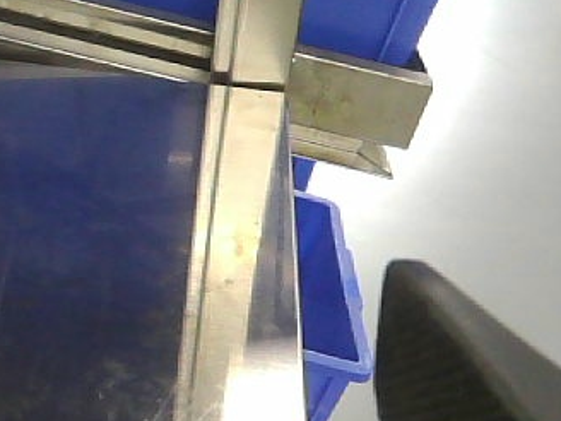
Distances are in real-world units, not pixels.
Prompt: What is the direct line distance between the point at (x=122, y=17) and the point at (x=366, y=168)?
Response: Approx. 26.9 centimeters

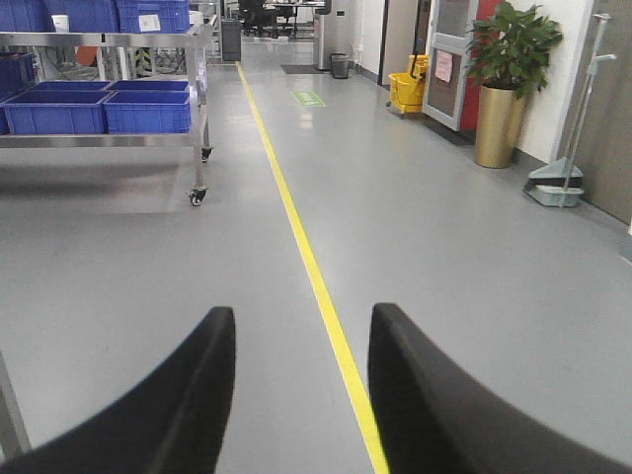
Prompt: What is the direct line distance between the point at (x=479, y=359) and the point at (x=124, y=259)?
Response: Approx. 148.9 centimeters

